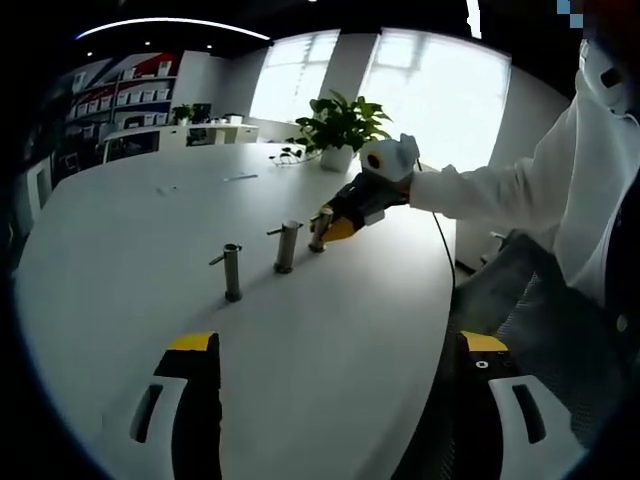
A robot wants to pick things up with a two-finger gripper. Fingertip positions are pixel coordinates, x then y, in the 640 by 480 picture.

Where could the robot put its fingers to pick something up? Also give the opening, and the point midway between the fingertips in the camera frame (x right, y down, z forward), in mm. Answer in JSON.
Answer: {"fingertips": [[269, 239], [300, 253]], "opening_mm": 43, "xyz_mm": [-59, 3, 250]}

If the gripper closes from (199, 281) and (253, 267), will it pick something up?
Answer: Yes

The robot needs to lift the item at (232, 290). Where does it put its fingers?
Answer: [[207, 268], [253, 279]]

